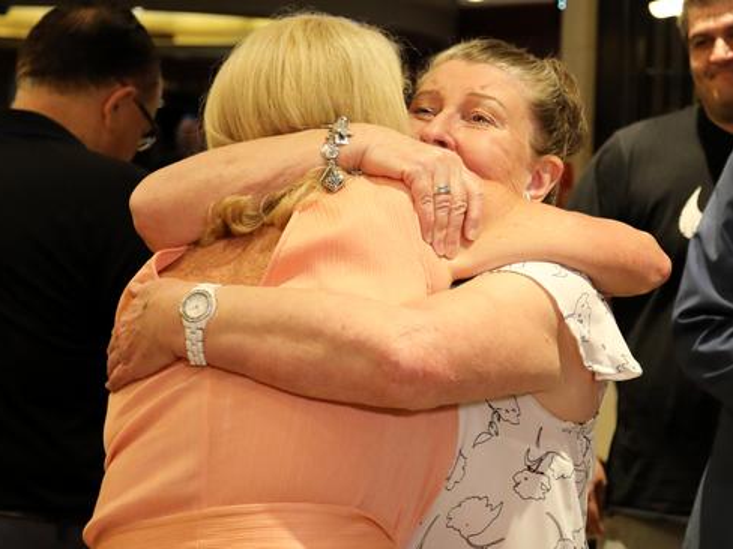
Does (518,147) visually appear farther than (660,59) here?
No

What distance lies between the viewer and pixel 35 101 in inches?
127

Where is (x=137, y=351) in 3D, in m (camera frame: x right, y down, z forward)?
(-0.30, 0.10, 1.79)

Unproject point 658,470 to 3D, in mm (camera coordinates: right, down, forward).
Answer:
(735, 493, 3433)

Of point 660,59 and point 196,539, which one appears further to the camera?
point 660,59

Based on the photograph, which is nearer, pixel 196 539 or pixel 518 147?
pixel 196 539

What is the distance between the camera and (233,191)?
72.3 inches

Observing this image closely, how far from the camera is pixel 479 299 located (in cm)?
170

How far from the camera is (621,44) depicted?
503 cm

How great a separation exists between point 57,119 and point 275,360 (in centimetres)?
177

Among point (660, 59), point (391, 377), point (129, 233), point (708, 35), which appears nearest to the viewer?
point (391, 377)

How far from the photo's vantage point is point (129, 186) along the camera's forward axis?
3.02 m

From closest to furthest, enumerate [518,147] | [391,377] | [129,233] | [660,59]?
[391,377] → [518,147] → [129,233] → [660,59]

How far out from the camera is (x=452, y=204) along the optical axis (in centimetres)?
180

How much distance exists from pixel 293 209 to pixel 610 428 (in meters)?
3.34

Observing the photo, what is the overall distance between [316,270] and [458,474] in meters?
0.33

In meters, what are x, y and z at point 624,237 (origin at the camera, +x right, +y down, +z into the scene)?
(0.37, -0.05, 1.98)

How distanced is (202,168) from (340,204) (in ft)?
0.80

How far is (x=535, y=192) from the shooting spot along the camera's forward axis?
2208 mm

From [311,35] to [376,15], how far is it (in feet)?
10.7

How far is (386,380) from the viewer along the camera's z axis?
1608mm

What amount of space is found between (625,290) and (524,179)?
0.29 meters

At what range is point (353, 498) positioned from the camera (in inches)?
65.6
